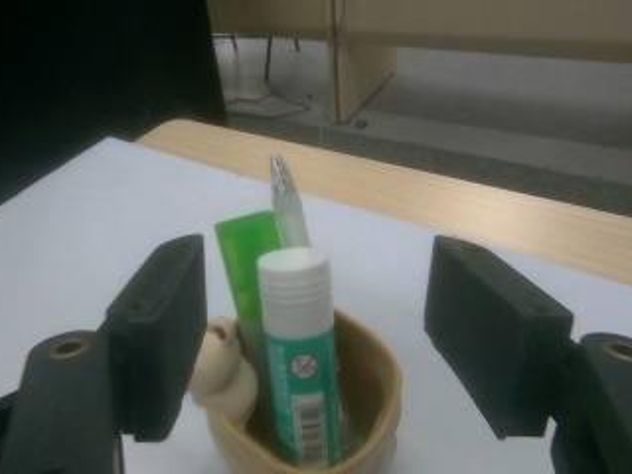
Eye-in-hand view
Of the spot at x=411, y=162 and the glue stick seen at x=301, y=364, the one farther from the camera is the spot at x=411, y=162.
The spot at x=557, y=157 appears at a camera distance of 1.58 meters.
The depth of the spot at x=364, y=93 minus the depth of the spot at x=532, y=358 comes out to 1.84 meters.
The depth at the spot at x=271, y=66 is 2.37 meters.
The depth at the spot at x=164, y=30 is 1.04 meters.
